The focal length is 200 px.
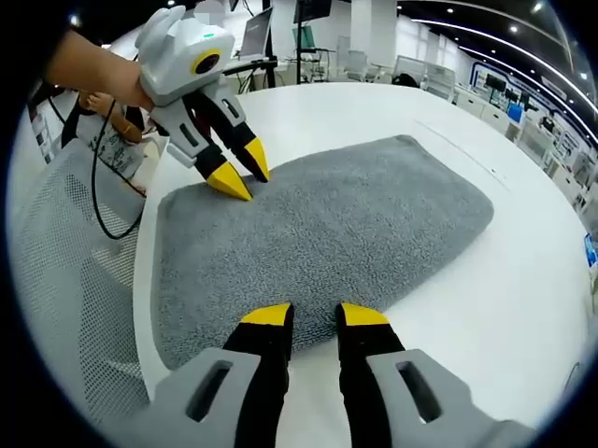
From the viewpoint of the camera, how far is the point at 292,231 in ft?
0.530

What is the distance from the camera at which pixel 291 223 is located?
0.167 metres

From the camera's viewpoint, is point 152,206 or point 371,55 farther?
point 371,55

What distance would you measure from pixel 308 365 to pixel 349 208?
0.133m

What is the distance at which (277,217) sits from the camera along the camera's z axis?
172 mm

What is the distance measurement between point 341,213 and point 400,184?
84 mm

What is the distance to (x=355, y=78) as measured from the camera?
2618 mm

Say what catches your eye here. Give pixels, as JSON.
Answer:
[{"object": "mesh chair", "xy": [65, 280]}]

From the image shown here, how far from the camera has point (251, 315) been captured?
0.092 m

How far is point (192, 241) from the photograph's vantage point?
153 mm

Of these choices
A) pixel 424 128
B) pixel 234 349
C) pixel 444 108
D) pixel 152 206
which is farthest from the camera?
pixel 444 108

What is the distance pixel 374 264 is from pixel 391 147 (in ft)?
0.650

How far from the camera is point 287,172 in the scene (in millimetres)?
218

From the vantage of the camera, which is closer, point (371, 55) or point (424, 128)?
point (424, 128)

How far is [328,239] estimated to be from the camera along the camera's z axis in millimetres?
155

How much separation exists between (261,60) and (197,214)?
709 millimetres

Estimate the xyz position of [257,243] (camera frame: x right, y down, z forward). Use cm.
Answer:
(-4.1, 1.9, 15.4)

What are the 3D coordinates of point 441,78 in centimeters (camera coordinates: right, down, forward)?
(180.6, -192.5, 171.4)
